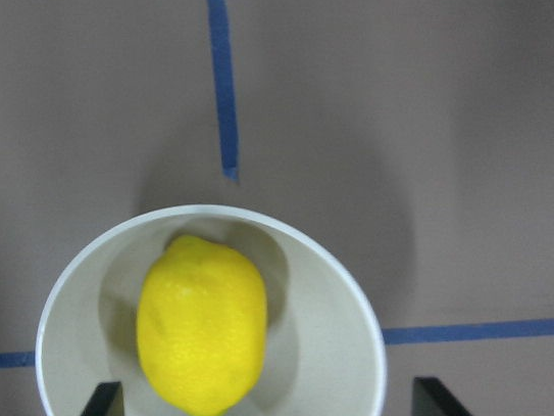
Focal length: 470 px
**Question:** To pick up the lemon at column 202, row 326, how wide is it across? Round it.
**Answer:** 0.06m

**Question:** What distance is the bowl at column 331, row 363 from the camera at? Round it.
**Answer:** 0.24m

